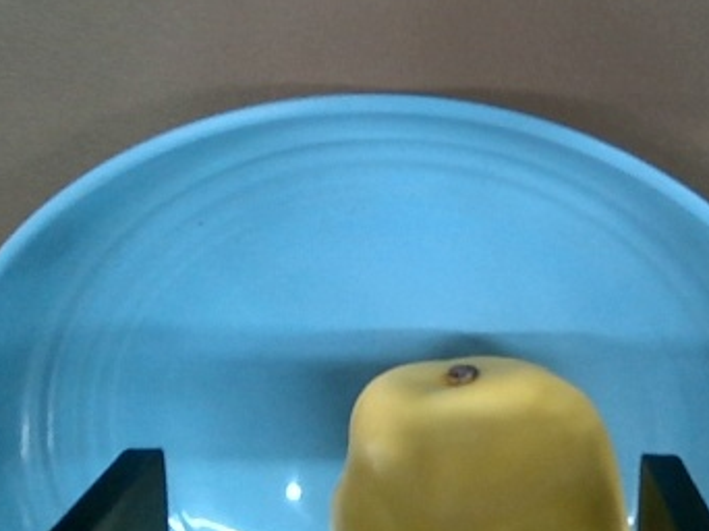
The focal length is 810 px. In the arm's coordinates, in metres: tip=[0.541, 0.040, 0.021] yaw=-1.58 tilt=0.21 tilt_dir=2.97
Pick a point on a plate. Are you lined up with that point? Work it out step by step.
Plate: pixel (202, 301)
Spot straight below the gripper: (410, 471)
Error right in the image ≈ -0.045 m
Error up in the image ≈ 0.030 m
Image right, in the arm's axes = (cos(yaw), sin(yaw)) = (cos(-1.58), sin(-1.58)) = (-0.009, -1.000)
Image up, in the arm's axes = (-sin(yaw), cos(yaw)) = (1.000, -0.009)
Move = error right × image right + error up × image up = -0.045 × (-0.009, -1.000) + 0.030 × (1.000, -0.009) = (0.030, 0.045) m
New position = tip + move = (0.541, 0.040) + (0.030, 0.045) = (0.571, 0.085) m
Distance to move = √(0.030² + 0.045²) = 0.054 m
Lined up (within 0.02 m)? 0.054 ≥ 0.02, so no
